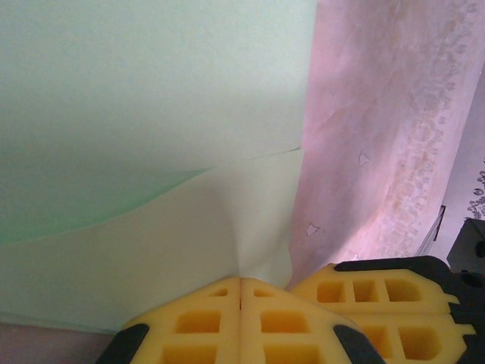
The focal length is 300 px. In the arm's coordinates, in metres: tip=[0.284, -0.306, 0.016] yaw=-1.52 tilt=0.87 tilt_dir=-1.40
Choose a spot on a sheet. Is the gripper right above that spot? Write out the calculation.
Sheet: at (151, 114)
Spot straight below the gripper: (233, 289)
Error right in the image ≈ -0.024 m
Error up in the image ≈ 0.057 m
Image right, in the arm's axes = (cos(yaw), sin(yaw)) = (cos(-1.52), sin(-1.52)) = (0.051, -0.999)
Image up, in the arm's axes = (-sin(yaw), cos(yaw)) = (0.999, 0.051)
Move = error right · image right + error up · image up = -0.024 · (0.051, -0.999) + 0.057 · (0.999, 0.051) = (0.056, 0.027) m
New position = tip + move = (0.284, -0.306) + (0.056, 0.027) = (0.340, -0.279) m
Length of the move = √(0.056² + 0.027²) = 0.062 m
Lined up (within 0.02 m)? 0.062 ≥ 0.02, so no
